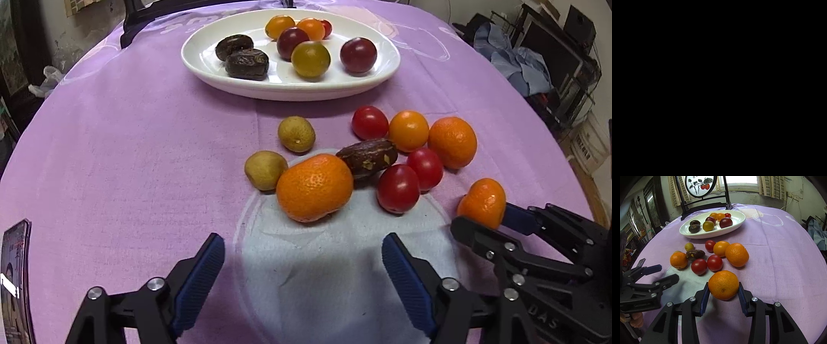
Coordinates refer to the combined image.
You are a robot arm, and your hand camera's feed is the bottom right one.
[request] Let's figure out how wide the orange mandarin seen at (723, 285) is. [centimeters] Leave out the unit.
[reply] 4.1
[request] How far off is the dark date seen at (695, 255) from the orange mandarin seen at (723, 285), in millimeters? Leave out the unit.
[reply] 87
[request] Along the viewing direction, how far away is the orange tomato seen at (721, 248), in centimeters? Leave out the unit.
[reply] 16.0
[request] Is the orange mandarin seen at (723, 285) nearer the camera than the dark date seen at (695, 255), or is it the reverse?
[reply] orange mandarin
